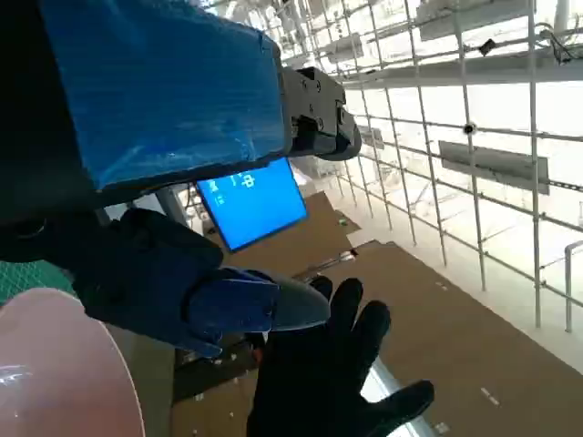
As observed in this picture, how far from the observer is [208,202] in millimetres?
1251

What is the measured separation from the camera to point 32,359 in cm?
27.9

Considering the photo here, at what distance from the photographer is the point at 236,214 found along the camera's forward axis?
4.245 feet

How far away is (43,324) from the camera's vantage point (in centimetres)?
27.9

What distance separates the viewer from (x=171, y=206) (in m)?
1.194
